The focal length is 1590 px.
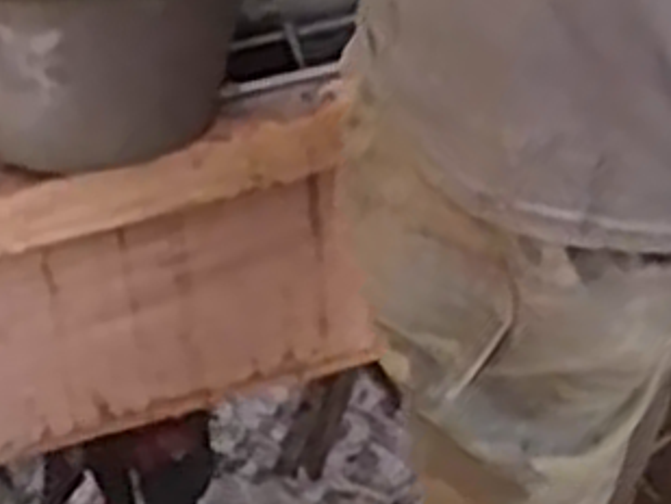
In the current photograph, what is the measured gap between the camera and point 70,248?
1119 mm

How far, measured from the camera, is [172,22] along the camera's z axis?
3.042 ft

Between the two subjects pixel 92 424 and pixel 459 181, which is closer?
pixel 459 181

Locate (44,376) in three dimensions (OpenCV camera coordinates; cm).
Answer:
(-22.2, 9.5, 120.0)

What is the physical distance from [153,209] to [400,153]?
40.8 cm

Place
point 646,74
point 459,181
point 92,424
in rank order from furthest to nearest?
point 92,424
point 459,181
point 646,74

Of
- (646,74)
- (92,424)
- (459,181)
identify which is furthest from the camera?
(92,424)

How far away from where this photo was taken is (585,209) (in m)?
0.612

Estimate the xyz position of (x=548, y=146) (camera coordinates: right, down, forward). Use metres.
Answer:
(0.078, -0.038, 0.595)

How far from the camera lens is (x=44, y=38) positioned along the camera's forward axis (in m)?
0.917

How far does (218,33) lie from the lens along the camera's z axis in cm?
102.7

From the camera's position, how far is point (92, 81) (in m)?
0.940

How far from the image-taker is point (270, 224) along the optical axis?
1151 mm

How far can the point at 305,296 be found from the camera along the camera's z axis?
4.008 ft

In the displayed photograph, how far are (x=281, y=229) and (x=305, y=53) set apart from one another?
0.423 feet

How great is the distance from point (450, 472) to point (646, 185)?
348 millimetres

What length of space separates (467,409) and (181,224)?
37.0cm

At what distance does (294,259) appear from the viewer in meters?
1.187

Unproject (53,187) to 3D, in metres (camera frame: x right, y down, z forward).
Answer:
(-0.184, -0.042, 1.030)

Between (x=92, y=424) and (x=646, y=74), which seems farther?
(x=92, y=424)

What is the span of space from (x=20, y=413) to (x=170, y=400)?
122 mm

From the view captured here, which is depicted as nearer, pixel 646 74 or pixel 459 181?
pixel 646 74

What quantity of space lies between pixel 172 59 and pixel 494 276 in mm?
339
